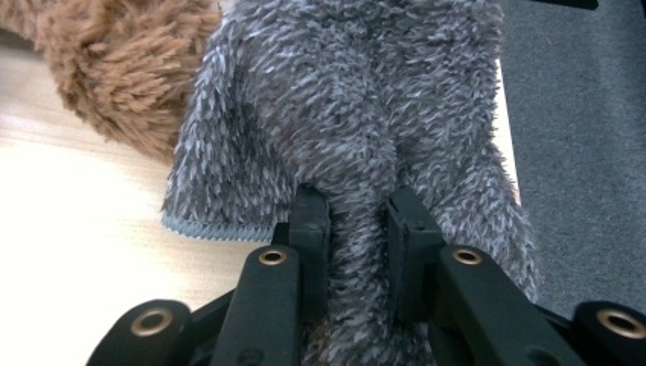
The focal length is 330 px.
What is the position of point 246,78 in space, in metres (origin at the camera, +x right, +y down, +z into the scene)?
(-0.020, -0.027, 0.087)

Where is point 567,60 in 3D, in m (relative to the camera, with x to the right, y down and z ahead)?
(0.785, -0.392, 1.052)

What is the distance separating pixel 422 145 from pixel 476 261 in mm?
38

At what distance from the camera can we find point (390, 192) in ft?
0.297

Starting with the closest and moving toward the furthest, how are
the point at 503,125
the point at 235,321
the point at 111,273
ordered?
1. the point at 235,321
2. the point at 111,273
3. the point at 503,125

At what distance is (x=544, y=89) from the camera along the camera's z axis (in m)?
0.999

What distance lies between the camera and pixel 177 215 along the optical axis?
0.090 m

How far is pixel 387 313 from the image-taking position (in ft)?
0.275

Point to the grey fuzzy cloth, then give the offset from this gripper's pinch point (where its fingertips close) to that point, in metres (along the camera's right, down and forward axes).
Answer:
[358,98], offset (0.001, -0.029, -0.025)

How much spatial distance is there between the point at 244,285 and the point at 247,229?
0.038m

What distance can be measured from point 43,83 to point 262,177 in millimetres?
142

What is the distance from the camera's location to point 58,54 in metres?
0.124

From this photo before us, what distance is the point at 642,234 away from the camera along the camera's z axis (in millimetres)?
873

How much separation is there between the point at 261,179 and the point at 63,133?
117 millimetres

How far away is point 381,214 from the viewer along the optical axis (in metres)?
0.089

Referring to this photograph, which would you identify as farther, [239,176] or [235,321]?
[239,176]

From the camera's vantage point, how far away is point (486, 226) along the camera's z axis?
0.093 m

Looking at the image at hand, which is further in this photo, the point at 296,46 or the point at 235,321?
the point at 296,46
